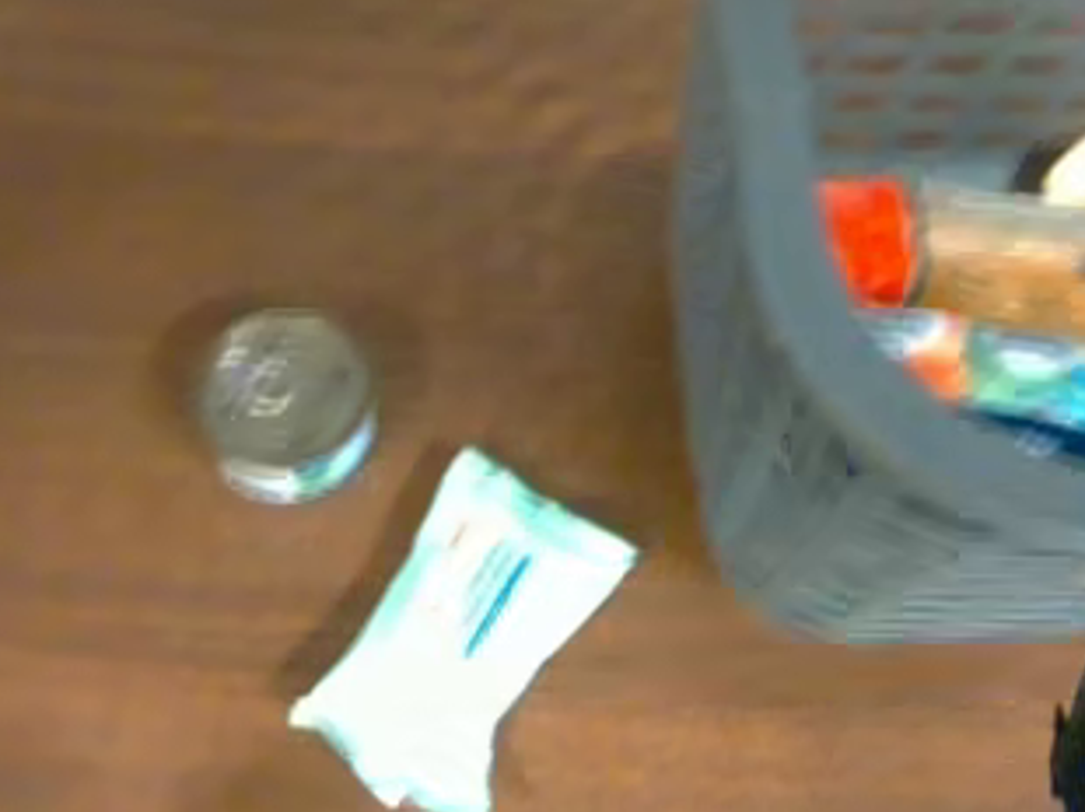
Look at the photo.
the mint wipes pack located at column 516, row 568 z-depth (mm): 453
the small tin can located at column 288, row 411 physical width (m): 0.072
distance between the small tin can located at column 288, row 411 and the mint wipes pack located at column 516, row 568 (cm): 11.6
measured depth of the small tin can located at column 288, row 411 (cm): 47.7
